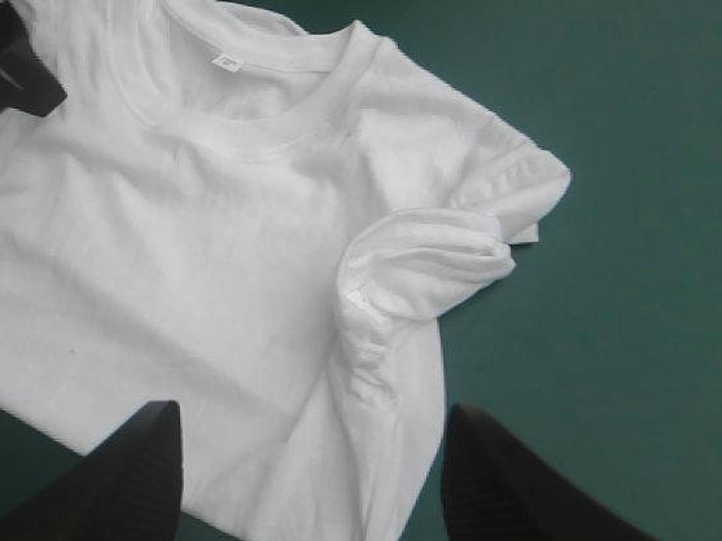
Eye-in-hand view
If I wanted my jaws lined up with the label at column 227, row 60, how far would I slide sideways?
left: 2.1 in
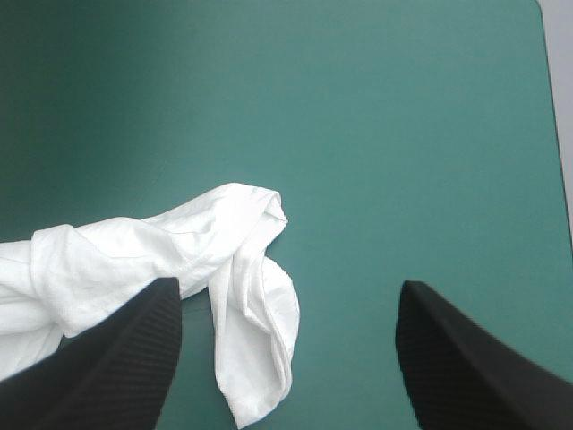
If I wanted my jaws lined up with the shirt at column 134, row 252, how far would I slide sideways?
left: 4.6 in
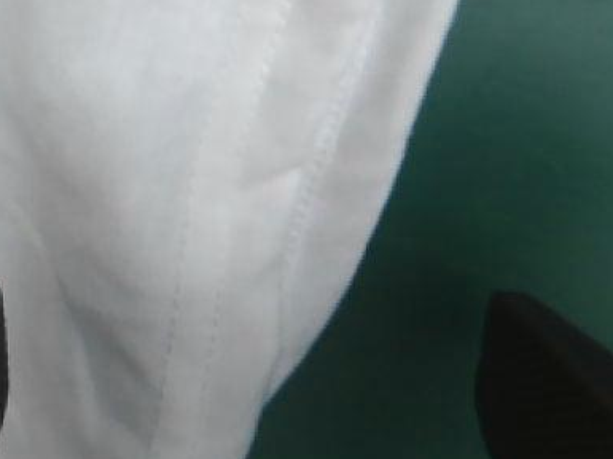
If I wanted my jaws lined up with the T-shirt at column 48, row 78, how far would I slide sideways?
left: 1.3 in
